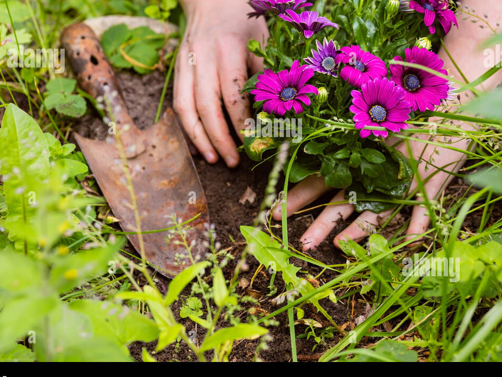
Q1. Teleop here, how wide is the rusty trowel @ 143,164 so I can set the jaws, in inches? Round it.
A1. 3 in

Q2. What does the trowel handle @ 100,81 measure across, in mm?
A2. 32 mm

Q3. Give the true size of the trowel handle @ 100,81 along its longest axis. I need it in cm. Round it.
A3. 14 cm

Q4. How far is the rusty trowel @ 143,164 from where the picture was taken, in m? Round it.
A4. 0.57 m

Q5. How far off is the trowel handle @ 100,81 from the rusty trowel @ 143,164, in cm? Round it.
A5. 10 cm

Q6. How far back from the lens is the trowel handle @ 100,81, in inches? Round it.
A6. 24 in

